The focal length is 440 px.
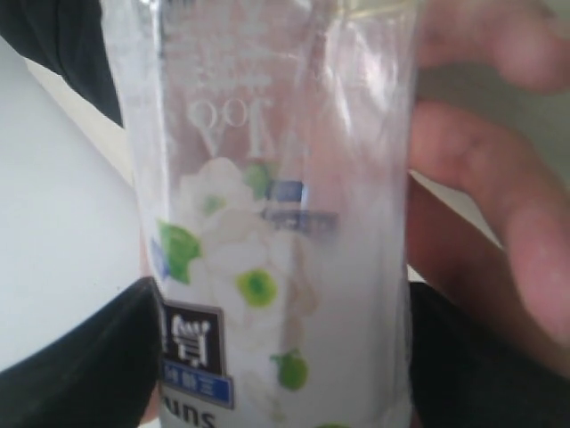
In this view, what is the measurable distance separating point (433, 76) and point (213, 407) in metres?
0.114

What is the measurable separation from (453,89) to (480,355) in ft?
0.284

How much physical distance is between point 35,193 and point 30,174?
2.7cm

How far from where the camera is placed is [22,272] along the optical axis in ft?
1.439

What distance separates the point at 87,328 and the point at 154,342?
0.024 meters

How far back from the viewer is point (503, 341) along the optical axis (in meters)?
0.086

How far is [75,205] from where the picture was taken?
1.609ft

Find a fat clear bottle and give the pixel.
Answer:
(276, 223)

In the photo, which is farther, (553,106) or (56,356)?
(553,106)

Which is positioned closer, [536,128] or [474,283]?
[474,283]

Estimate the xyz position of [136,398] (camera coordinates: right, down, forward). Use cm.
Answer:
(-3.3, 4.6, 10.0)

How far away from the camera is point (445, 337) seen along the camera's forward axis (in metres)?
0.092

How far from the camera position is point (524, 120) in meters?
0.128

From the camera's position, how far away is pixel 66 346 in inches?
3.18

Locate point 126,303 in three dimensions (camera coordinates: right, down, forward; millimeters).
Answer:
(-35, 24, 97)

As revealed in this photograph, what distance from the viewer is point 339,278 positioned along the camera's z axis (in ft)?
0.286

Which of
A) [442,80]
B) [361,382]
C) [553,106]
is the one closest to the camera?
[361,382]

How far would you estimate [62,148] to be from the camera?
52.6cm
